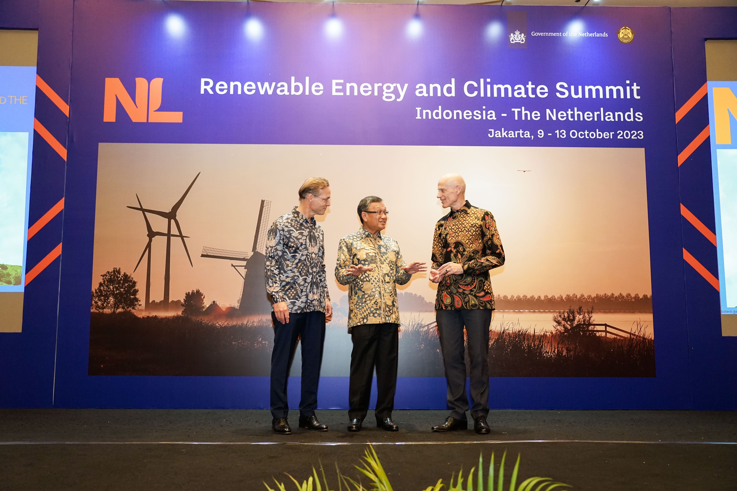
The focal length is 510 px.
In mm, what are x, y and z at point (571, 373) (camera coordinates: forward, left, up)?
(4062, -1615, -1018)

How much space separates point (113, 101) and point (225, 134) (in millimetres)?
966

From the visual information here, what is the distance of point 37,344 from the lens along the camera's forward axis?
399 cm

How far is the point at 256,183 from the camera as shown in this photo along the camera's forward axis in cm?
418

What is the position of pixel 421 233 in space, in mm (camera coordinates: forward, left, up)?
(4188, -431, 99)

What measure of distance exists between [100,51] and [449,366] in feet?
12.4

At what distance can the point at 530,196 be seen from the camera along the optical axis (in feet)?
13.9

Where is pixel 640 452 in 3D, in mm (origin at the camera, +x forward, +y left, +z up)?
(2617, -1398, -1062)

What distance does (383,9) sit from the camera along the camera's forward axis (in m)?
4.40

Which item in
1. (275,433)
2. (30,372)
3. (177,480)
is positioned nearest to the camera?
(177,480)

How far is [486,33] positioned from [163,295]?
11.4 ft

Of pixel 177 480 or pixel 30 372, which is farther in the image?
pixel 30 372

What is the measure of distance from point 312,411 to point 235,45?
305 cm

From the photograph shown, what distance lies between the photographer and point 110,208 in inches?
163

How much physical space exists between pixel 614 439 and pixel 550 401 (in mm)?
1082

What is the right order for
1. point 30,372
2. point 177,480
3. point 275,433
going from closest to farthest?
point 177,480 → point 275,433 → point 30,372

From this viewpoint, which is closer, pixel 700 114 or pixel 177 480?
pixel 177 480

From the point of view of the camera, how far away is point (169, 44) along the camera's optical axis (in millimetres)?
4301

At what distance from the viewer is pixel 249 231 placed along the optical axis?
4.15m

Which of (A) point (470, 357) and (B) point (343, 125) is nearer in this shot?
(A) point (470, 357)

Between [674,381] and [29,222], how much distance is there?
530cm

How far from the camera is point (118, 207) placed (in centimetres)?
413

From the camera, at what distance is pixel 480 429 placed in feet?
10.1
